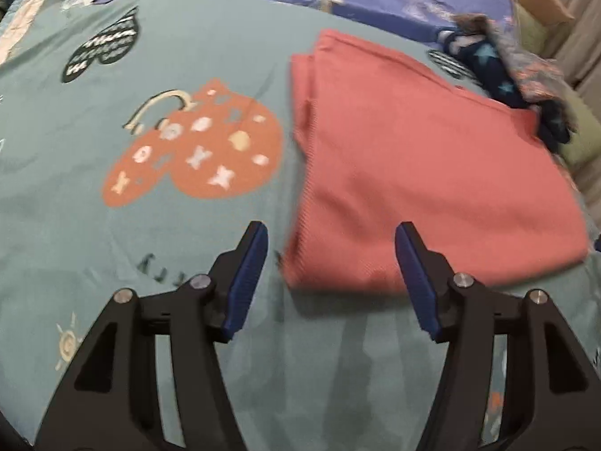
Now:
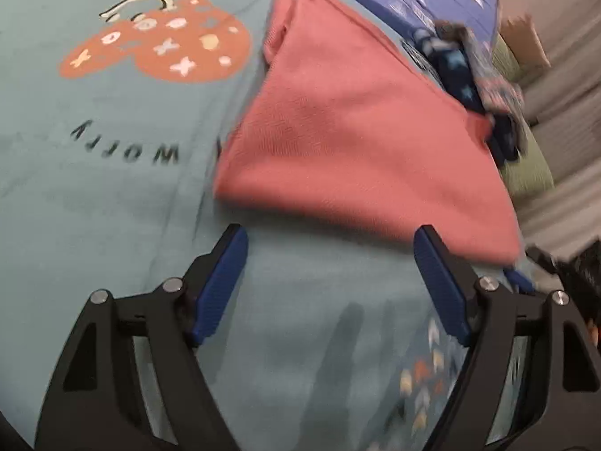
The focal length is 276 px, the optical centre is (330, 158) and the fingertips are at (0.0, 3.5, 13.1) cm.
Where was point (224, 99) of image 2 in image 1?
[270, 209]
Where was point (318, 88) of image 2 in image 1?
[361, 156]
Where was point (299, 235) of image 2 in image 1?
[379, 315]
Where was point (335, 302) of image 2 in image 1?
[411, 370]
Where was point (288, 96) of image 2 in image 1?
[333, 181]
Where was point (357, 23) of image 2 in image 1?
[381, 56]
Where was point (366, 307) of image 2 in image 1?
[436, 365]
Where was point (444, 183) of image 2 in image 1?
[505, 203]
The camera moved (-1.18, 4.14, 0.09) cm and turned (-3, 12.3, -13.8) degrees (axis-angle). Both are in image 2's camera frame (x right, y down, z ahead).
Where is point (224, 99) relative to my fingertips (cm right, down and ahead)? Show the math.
Match in image 1: (270, 209)
Lens distortion: small
Corrected for the turn = (270, 209) rotated by (3, -12.3, 13.8) degrees = (195, 173)
Disparity in y = 173 − 99 = 74 px
Pixels from centre = 173 − 158 = 15 px
Depth = (focal length × move down − pixels from centre × move ahead) ÷ disparity = (276 × 4.14 − 15 × 0.09) ÷ 74 = (1142.64 − 1.35) ÷ 74 = 1141.29 ÷ 74 = 15.4 cm
Right of the camera ≈ -6.3 cm
Down from the camera ≈ -3.5 cm
Offset = (right, down, depth) − fingertips = (-6.3, -3.5, 15.4) − (0.0, 3.5, 13.1) = (-6.3, -7.0, 2.3) cm
If I closed now, would that point be between the fingertips? no
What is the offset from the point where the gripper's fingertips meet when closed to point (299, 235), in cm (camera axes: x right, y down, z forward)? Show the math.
Match in image 1: (379, 315)
Lens distortion: too large to triangulate
Depth by eye ≈ 12.9 cm
Right of the camera = (x − centre x) × depth ÷ focal length = (299 − 330) × 12.9 ÷ 276 = -1.4 cm
Down from the camera = (y − centre y) × depth ÷ focal length = (235 − 158) × 12.9 ÷ 276 = 3.6 cm
Offset = (right, down, depth) − fingertips = (-1.4, 3.6, 12.9) − (0.0, 3.5, 13.1) = (-1.4, 0.1, -0.2) cm
If I closed now, would that point be between the fingertips? yes
